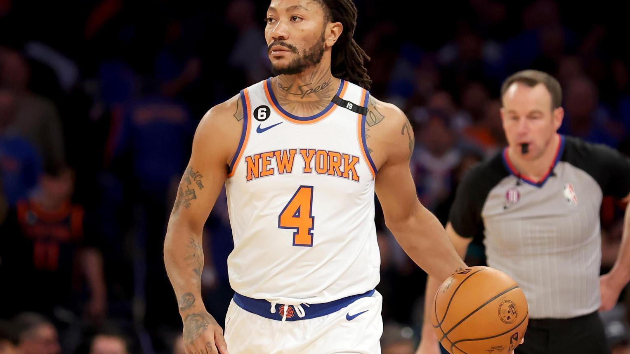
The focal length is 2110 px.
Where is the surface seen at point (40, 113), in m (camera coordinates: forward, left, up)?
(20.69, 2.69, 0.62)

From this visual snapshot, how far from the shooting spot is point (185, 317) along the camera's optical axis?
27.1ft

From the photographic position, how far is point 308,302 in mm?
8584

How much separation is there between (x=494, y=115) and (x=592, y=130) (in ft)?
4.62

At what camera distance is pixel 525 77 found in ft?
37.4

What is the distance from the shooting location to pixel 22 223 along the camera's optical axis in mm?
18328

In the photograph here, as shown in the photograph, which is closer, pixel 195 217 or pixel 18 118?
pixel 195 217

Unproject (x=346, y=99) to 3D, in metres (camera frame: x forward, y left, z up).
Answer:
(9.03, -0.13, 0.33)

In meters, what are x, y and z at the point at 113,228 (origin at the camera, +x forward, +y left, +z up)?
(19.28, 1.84, -0.47)

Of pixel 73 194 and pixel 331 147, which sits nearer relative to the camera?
pixel 331 147

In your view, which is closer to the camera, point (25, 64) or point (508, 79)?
point (508, 79)

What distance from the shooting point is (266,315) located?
8.68m

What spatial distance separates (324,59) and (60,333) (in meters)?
9.34

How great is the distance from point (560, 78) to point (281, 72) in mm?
14684

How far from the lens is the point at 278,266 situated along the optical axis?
8.64m

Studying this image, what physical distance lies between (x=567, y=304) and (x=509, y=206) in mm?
625

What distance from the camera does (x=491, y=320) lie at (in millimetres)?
9177

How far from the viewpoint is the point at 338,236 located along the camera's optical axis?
8.67 m

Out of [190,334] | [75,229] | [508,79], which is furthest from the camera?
[75,229]

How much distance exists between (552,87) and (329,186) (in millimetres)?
3129

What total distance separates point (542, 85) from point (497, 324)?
2.48 m

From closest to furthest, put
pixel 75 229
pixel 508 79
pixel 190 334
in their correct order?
1. pixel 190 334
2. pixel 508 79
3. pixel 75 229

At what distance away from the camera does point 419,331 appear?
1789 cm
